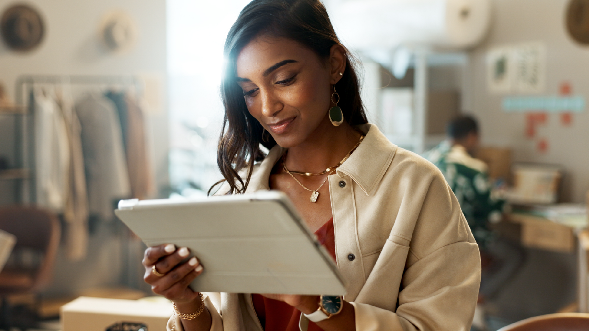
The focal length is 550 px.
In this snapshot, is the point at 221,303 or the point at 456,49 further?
the point at 456,49

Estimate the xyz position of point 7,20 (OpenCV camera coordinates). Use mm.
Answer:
(-2436, -1228, 4708)

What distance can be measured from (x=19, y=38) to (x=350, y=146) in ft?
14.1

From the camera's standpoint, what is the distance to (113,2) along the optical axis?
5062 mm

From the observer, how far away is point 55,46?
4.89 m

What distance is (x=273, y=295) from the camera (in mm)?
1026

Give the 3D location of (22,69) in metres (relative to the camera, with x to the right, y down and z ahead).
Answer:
(-2.34, -0.83, 4.78)

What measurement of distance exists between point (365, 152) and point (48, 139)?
3730mm

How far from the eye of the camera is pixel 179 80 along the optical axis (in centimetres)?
545

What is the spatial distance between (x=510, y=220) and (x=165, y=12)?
355cm

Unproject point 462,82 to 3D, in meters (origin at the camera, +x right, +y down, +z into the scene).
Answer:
(1.59, -0.79, 5.22)

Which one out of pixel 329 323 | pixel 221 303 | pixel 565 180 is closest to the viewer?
pixel 329 323

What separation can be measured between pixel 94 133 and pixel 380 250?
3.81m

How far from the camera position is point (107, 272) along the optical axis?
5066 mm

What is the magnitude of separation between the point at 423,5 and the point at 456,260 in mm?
3765

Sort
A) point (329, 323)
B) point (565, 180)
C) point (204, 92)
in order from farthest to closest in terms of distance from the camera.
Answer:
point (204, 92)
point (565, 180)
point (329, 323)

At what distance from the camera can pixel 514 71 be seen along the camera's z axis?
15.4 feet

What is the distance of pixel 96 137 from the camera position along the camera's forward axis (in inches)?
179

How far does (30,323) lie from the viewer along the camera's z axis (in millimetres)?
4362

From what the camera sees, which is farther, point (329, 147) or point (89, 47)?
point (89, 47)

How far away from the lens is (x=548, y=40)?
4.45m

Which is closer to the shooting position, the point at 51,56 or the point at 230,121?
the point at 230,121

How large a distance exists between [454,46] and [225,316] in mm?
4070
